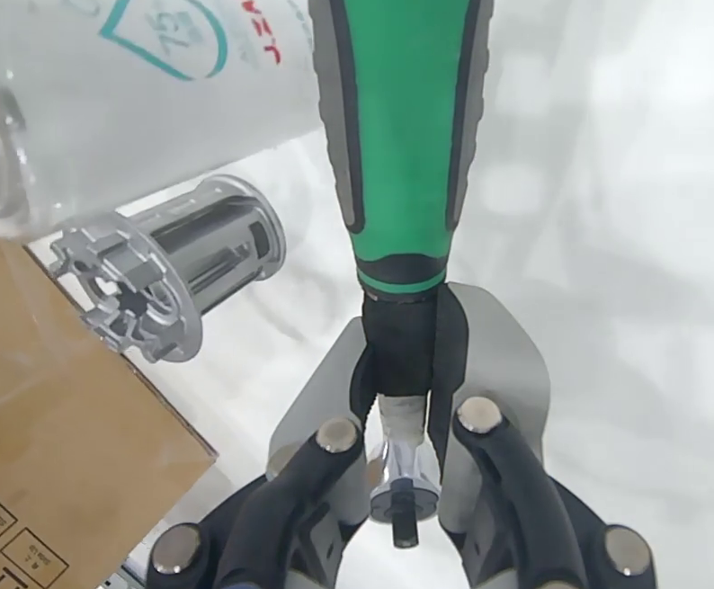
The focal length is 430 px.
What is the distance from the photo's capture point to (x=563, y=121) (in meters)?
0.104

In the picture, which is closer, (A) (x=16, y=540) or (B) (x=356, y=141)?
(B) (x=356, y=141)

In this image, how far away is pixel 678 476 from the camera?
5.49 inches

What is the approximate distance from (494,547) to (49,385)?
29.2 cm

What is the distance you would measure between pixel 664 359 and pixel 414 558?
8.61 inches

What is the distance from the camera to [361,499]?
9.0 cm

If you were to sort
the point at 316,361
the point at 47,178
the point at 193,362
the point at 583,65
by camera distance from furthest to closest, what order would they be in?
1. the point at 193,362
2. the point at 316,361
3. the point at 583,65
4. the point at 47,178

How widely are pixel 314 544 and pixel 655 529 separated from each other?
0.529 feet

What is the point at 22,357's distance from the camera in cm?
27.5

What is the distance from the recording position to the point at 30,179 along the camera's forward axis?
67 mm

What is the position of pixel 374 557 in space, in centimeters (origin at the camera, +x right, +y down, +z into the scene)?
(1.1, 18.4, 29.9)

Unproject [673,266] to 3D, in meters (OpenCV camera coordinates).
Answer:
(0.086, -0.007, 0.107)

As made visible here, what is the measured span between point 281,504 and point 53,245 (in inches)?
4.67

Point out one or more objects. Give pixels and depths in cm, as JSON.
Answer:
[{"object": "metal cylinder", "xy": [174, 274], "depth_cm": 13.4}, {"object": "white bottle", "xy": [111, 67], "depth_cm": 6.8}]

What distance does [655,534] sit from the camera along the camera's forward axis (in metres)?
0.159

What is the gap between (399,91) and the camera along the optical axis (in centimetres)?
6.4

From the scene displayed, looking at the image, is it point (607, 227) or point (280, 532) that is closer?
point (280, 532)

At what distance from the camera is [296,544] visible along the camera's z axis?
0.230ft
